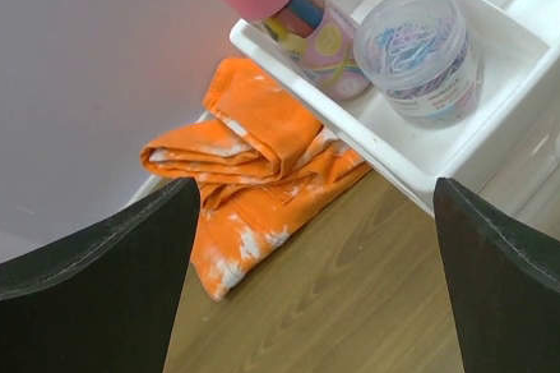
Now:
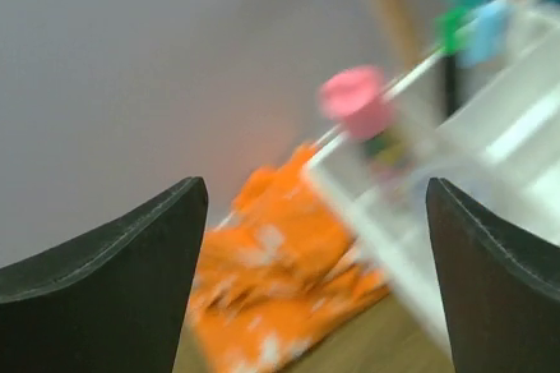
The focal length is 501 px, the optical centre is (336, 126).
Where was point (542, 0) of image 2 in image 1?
out of view
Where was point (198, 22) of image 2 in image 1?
out of view
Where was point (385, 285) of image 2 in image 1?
[365, 162]
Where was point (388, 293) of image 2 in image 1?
[369, 169]
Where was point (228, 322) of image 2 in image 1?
[206, 219]
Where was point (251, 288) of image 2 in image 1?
[225, 183]
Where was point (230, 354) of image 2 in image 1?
[212, 249]
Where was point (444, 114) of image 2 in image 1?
out of view
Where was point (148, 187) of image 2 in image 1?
[104, 90]
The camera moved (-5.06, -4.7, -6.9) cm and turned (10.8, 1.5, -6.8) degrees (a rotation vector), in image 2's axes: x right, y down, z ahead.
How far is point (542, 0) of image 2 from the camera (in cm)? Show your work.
In image 1: out of view, so can't triangulate
Estimated depth ≈ 46.8 cm
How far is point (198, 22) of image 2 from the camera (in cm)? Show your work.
In image 1: out of view, so can't triangulate
Estimated depth ≈ 64.7 cm
